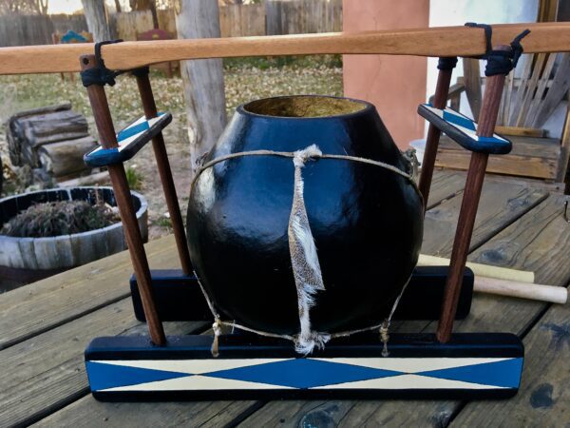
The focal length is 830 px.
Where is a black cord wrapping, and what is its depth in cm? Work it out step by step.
Location: (500, 56)
Edge pixels: (473, 22), (512, 68)
Span in the image = √((512 − 473)² + (68 − 22)²) = 60 px
True span ≈ 6.0 cm
Depth = focal length × true span / span in the image = 830 × 6.0 / 60 = 83.0 cm
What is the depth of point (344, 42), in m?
0.85
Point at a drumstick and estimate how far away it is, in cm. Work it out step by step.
Location: (503, 281)
Edge pixels: (420, 258), (566, 298)
Span in the image = √((566 − 420)² + (298 − 258)²) = 151 px
True span ≈ 20.3 cm
Depth = focal length × true span / span in the image = 830 × 20.3 / 151 = 111.6 cm
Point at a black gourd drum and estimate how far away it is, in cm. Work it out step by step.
Location: (335, 212)
Edge pixels: (256, 328), (354, 100)
Span in the image = √((354 − 256)² + (328 − 100)²) = 248 px
True span ≈ 26.4 cm
Depth = focal length × true span / span in the image = 830 × 26.4 / 248 = 88.4 cm
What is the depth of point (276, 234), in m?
0.86
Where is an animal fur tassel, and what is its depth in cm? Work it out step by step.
Location: (305, 259)
Edge pixels: (299, 150), (309, 352)
Span in the image = √((309 − 299)² + (352 − 150)²) = 202 px
True span ≈ 20.7 cm
Depth = focal length × true span / span in the image = 830 × 20.7 / 202 = 85.1 cm
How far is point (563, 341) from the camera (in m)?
1.02
